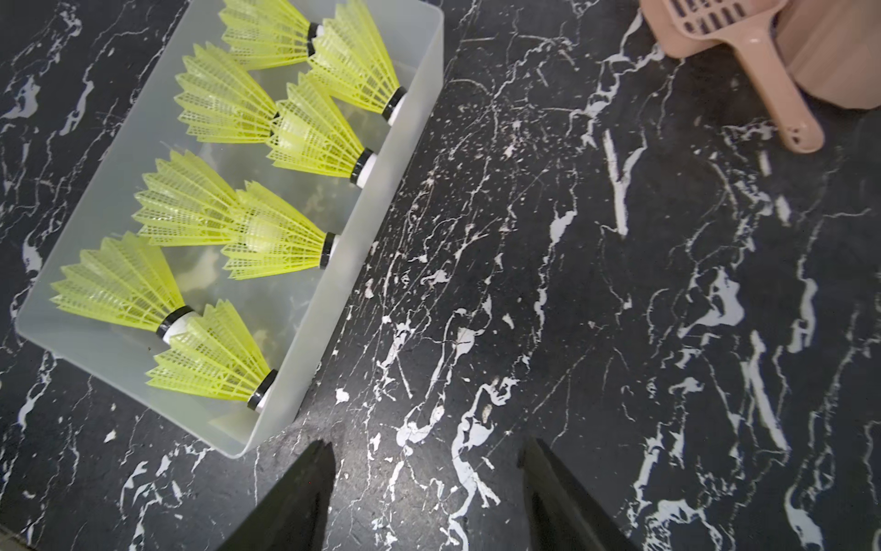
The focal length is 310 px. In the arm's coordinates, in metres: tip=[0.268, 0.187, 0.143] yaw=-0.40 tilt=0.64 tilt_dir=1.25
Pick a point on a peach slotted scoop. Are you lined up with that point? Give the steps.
Peach slotted scoop: pixel (735, 21)
Spot straight below the gripper: (439, 386)
Error right in the picture ≈ 0.237 m
Error up in the picture ≈ 0.267 m
Picture right, in the arm's axes = (cos(yaw), sin(yaw)) = (cos(-0.40), sin(-0.40)) = (0.921, -0.389)
Picture up, in the arm's axes = (-sin(yaw), cos(yaw)) = (0.389, 0.921)
Move = error right × picture right + error up × picture up = 0.237 × (0.921, -0.389) + 0.267 × (0.389, 0.921) = (0.322, 0.154) m
New position = tip + move = (0.268, 0.187) + (0.322, 0.154) = (0.590, 0.341) m
Length of the move = √(0.322² + 0.154²) = 0.357 m
Lined up (within 0.02 m)? 0.357 ≥ 0.02, so no
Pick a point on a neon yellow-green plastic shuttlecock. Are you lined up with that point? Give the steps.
Neon yellow-green plastic shuttlecock: pixel (227, 113)
Spot straight below the gripper: (439, 386)
Error right in the picture ≈ -0.147 m
Error up in the picture ≈ 0.176 m
Picture right, in the arm's axes = (cos(yaw), sin(yaw)) = (cos(-0.40), sin(-0.40)) = (0.921, -0.389)
Picture up, in the arm's axes = (-sin(yaw), cos(yaw)) = (0.389, 0.921)
Move = error right × picture right + error up × picture up = -0.147 × (0.921, -0.389) + 0.176 × (0.389, 0.921) = (-0.067, 0.219) m
New position = tip + move = (0.268, 0.187) + (-0.067, 0.219) = (0.201, 0.406) m
Length of the move = √((-0.067)² + 0.219²) = 0.229 m
Lined up (within 0.02 m)? 0.229 ≥ 0.02, so no
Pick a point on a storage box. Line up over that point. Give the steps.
Storage box: pixel (289, 306)
Spot straight below the gripper: (439, 386)
Error right in the picture ≈ -0.116 m
Error up in the picture ≈ 0.054 m
Picture right, in the arm's axes = (cos(yaw), sin(yaw)) = (cos(-0.40), sin(-0.40)) = (0.921, -0.389)
Picture up, in the arm's axes = (-sin(yaw), cos(yaw)) = (0.389, 0.921)
Move = error right × picture right + error up × picture up = -0.116 × (0.921, -0.389) + 0.054 × (0.389, 0.921) = (-0.086, 0.095) m
New position = tip + move = (0.268, 0.187) + (-0.086, 0.095) = (0.182, 0.282) m
Length of the move = √((-0.086)² + 0.095²) = 0.128 m
Lined up before moving (within 0.02 m)? 0.128 ≥ 0.02, so no
